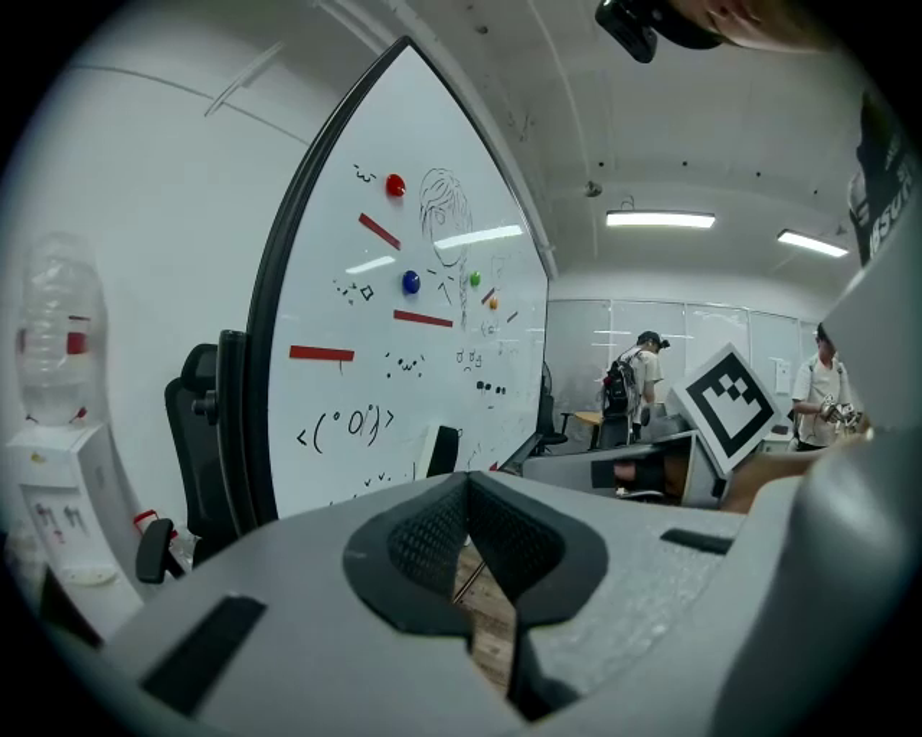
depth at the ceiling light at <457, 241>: 0.354m
